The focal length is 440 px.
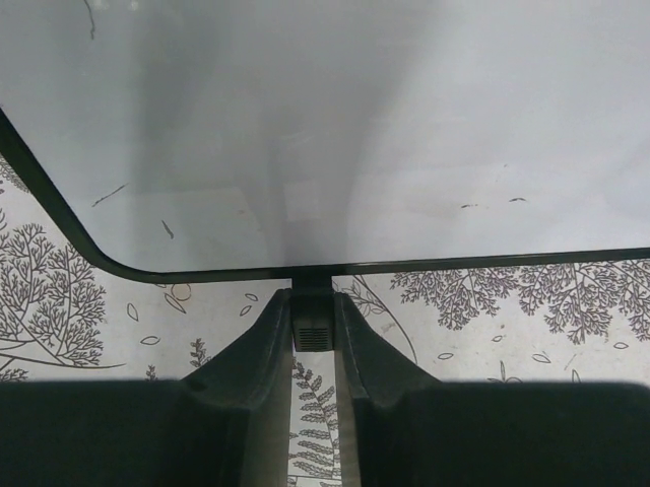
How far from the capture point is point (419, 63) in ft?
0.25

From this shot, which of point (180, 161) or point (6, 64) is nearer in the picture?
point (6, 64)

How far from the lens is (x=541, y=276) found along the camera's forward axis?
0.17 metres

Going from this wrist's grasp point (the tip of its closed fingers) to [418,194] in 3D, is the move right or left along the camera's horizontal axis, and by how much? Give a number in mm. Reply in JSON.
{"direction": "right", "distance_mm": 26}

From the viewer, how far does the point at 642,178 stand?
0.11m

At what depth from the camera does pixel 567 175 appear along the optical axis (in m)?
0.10

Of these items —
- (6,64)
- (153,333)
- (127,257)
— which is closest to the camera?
(6,64)

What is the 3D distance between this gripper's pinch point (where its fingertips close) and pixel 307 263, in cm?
2.2

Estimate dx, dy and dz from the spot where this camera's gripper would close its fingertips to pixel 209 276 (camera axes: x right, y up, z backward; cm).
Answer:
(-3.3, 1.0, 1.4)

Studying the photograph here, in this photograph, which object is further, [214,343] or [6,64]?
[214,343]

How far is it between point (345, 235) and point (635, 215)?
8.1 centimetres

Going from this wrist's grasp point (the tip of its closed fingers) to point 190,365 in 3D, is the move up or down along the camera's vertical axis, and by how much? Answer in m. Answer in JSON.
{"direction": "down", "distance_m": 0.025}

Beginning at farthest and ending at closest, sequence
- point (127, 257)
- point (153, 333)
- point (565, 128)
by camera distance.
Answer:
1. point (153, 333)
2. point (127, 257)
3. point (565, 128)

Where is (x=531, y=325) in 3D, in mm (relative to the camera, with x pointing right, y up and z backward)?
(80, -32, -168)

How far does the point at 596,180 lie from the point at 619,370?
0.340ft

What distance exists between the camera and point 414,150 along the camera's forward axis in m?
0.10

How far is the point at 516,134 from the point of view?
93 millimetres

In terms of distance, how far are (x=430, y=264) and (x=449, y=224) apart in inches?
0.82

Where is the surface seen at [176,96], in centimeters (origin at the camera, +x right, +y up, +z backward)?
(-2.7, 2.7, -8.0)

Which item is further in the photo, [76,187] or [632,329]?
[632,329]

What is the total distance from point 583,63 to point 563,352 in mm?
125

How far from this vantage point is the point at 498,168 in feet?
0.34

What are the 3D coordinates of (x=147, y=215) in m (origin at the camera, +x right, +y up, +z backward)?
(-0.044, 0.007, -0.107)

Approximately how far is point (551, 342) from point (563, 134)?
10.4cm

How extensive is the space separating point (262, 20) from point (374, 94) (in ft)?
0.08

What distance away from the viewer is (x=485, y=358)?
16.7 centimetres

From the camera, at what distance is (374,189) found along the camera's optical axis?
105 millimetres
